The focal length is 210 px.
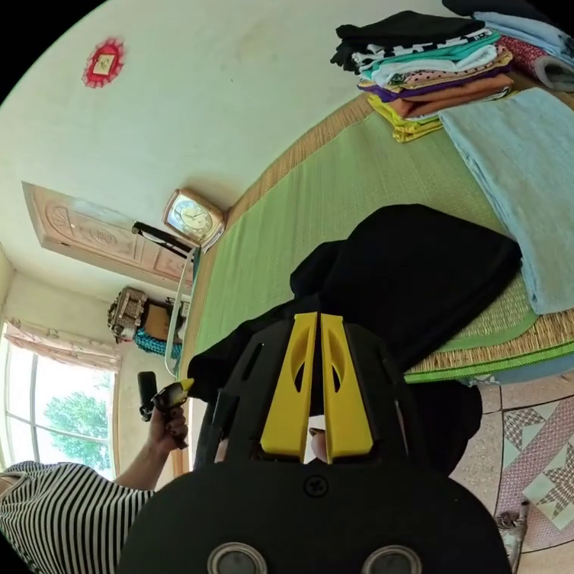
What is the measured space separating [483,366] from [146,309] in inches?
115.48

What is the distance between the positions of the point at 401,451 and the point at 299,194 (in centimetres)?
68.7

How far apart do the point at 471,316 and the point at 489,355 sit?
0.052 metres

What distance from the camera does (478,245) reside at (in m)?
0.196

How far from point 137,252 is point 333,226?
77.53 inches

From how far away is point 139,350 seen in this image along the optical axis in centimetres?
276.6

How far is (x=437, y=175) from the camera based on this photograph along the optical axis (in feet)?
0.975

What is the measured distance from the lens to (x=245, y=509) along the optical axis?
0.032 meters

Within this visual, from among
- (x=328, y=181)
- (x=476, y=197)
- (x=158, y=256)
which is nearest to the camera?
(x=476, y=197)

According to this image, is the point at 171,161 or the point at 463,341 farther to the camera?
the point at 171,161

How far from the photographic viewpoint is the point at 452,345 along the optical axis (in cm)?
19.9

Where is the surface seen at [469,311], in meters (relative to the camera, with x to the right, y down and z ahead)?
(0.209, 0.020, 0.188)

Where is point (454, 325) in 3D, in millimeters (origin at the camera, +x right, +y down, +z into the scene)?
(195, 38, 197)

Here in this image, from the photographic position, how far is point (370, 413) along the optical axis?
59 mm

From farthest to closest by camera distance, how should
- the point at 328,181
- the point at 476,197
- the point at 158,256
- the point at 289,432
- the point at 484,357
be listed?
the point at 158,256, the point at 328,181, the point at 476,197, the point at 484,357, the point at 289,432

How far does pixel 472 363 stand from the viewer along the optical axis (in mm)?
173

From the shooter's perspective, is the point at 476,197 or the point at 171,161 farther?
the point at 171,161

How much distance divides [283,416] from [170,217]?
1426 millimetres

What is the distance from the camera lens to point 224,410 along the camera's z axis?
0.066 meters

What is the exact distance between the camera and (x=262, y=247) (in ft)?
2.357

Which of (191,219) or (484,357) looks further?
(191,219)

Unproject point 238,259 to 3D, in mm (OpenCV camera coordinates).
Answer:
(-192, -112, 853)

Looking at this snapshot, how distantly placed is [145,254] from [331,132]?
1.845 metres
